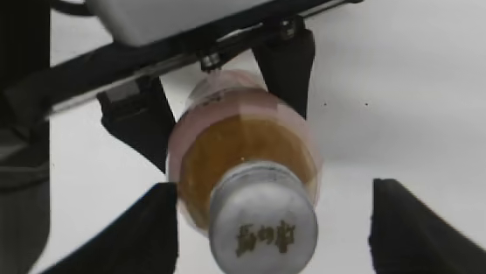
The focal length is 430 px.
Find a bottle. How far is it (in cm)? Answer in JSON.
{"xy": [257, 140], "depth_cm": 13.7}
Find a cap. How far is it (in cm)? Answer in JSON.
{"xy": [263, 225], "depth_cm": 10.0}
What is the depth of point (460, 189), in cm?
34.4
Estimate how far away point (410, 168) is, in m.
0.339
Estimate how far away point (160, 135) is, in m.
0.182
